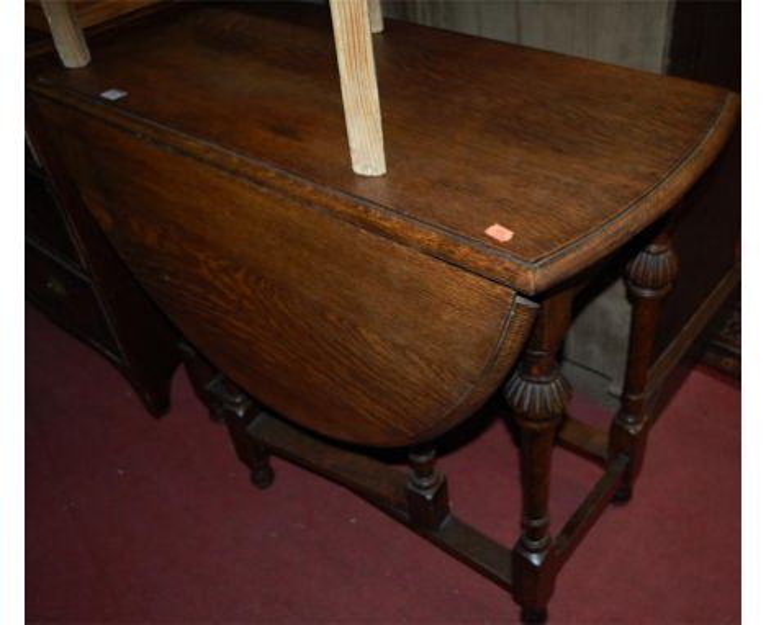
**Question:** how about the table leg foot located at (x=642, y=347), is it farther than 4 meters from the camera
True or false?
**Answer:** False

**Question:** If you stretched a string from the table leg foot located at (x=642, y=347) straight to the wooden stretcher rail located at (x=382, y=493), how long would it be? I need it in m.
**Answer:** 0.61 meters

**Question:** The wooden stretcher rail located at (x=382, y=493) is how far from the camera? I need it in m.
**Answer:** 2.62 meters

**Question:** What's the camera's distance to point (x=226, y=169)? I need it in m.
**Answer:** 2.17 meters

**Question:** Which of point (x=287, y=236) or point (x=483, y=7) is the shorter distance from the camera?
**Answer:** Point (x=287, y=236)

